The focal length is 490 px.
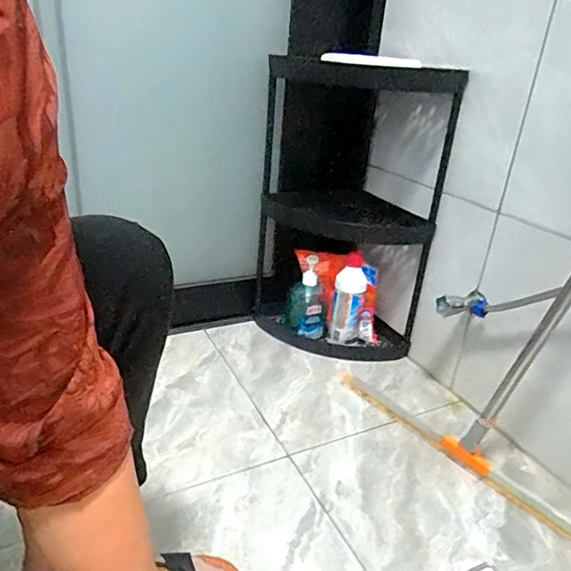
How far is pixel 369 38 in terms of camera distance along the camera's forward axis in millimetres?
957

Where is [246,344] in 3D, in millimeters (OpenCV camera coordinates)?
(-83, 125, 1041)

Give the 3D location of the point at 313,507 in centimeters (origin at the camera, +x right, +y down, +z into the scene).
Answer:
(3.9, 30.5, 67.2)

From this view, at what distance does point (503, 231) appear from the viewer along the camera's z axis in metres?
0.788

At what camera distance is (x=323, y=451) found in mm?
763

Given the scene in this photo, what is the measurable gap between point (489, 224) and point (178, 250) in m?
0.655

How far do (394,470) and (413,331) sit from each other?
1.096 feet

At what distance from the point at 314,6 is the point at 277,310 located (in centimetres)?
59.8

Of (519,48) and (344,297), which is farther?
(344,297)

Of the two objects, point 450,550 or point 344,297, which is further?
point 344,297

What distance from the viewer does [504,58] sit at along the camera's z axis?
29.63 inches

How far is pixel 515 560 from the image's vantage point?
2.037 ft

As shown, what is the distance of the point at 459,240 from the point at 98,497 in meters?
0.743

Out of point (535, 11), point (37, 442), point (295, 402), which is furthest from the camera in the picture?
point (295, 402)

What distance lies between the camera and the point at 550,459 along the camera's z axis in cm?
76.6

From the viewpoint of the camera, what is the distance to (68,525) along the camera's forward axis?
0.301 m

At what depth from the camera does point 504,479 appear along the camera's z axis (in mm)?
723

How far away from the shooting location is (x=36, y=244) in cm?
23.6

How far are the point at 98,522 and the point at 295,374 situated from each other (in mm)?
662

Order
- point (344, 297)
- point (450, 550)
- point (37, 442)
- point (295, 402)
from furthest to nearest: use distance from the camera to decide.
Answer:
point (344, 297)
point (295, 402)
point (450, 550)
point (37, 442)

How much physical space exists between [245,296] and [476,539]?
2.146ft

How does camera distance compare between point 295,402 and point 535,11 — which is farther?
point 295,402

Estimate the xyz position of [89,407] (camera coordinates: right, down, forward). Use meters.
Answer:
(-0.113, 0.070, 0.282)
